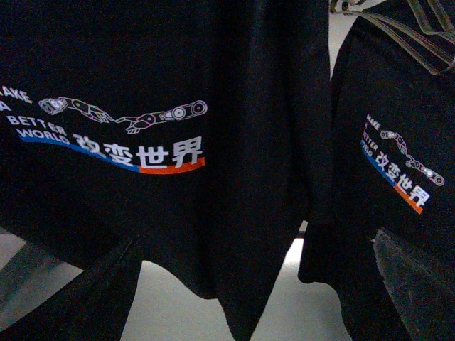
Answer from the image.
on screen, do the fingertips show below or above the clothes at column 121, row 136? In the image, the fingertips are below the clothes at column 121, row 136.
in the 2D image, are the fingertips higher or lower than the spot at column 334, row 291 In the 2D image, the fingertips appear higher than the spot at column 334, row 291.
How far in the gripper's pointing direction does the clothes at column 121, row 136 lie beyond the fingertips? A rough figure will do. 8 in.
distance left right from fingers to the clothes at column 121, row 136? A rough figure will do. Close to 5 in to the left.
